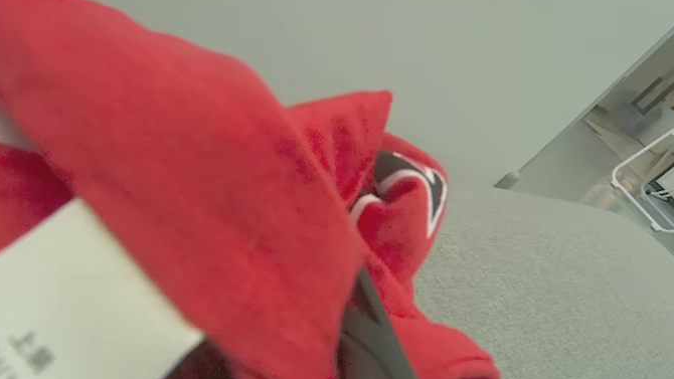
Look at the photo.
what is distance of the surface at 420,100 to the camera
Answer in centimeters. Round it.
77 centimeters.

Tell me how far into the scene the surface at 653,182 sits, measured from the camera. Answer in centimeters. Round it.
336 centimeters.

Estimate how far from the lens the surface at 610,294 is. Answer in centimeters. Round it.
44 centimeters.

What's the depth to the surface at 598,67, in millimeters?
918 millimeters.

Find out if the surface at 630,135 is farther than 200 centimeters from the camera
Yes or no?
Yes.

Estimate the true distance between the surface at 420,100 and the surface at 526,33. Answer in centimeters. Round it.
18 centimeters.

